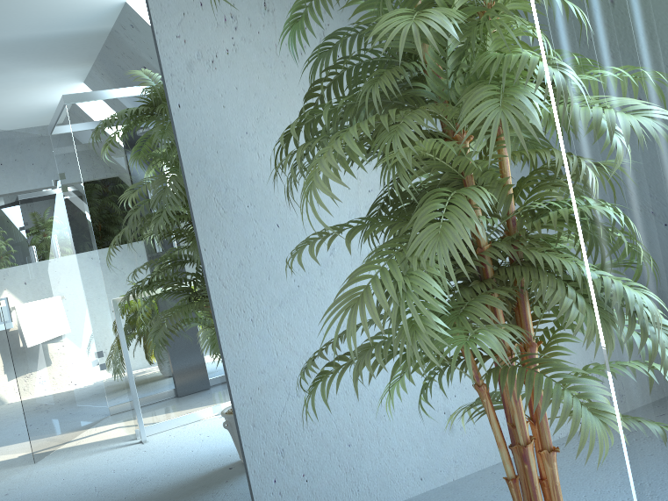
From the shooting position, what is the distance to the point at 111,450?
2.47 meters

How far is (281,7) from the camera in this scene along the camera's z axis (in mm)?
2768

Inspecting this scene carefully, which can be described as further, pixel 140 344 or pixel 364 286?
pixel 140 344

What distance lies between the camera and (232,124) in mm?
2669

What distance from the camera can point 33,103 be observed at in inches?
95.0

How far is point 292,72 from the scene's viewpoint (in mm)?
2773

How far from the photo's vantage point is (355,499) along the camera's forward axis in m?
2.80

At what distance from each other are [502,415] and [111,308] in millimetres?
1566

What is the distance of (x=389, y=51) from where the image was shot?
183 centimetres

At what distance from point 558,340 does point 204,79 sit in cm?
148

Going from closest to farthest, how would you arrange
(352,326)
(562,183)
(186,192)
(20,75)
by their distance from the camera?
(352,326), (562,183), (20,75), (186,192)

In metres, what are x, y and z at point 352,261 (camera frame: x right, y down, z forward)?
(0.07, 0.04, 2.84)

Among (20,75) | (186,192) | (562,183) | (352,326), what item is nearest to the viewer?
(352,326)

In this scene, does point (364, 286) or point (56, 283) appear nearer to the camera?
point (364, 286)

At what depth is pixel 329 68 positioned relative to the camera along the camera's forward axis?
187 centimetres

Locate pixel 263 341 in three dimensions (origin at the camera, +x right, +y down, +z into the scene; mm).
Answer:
(-241, 313, 2678)

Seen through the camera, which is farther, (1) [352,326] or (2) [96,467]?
(2) [96,467]

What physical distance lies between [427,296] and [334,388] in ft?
4.60

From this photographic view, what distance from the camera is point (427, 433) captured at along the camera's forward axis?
293cm

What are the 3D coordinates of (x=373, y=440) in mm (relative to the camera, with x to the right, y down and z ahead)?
(142, 688, 2838)

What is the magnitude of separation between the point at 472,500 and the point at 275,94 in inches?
62.4

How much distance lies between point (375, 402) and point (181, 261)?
88cm

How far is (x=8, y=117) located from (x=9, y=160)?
0.44 ft
